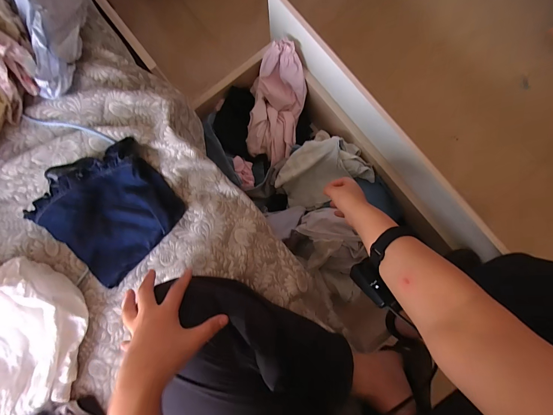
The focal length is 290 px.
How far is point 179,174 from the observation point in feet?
1.69

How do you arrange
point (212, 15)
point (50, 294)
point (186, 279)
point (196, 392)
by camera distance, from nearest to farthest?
point (196, 392)
point (186, 279)
point (50, 294)
point (212, 15)

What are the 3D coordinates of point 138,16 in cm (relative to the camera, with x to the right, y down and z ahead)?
(-57.9, -80.4, 123.1)

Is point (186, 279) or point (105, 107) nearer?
point (186, 279)

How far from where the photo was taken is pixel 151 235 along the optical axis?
0.49m

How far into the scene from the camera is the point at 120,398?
0.28m

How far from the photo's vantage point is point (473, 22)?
1261 mm

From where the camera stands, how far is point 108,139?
0.52 m

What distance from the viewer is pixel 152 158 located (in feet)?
1.75

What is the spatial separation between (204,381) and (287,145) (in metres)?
0.58

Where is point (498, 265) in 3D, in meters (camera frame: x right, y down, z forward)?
(0.426, 0.110, 0.561)

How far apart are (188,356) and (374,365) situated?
319 mm

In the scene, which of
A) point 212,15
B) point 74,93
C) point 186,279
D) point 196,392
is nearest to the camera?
point 196,392

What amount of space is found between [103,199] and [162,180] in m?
0.11

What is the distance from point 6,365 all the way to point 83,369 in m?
0.11

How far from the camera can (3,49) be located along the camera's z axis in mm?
453

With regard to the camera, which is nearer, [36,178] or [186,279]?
[186,279]

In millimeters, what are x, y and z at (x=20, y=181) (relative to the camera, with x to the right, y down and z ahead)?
(-459, -47, 526)

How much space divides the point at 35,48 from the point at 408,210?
80.5 centimetres

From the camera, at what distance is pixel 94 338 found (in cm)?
50.0

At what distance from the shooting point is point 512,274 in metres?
0.52

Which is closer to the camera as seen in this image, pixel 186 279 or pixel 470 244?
pixel 186 279

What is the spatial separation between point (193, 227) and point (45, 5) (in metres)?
0.44
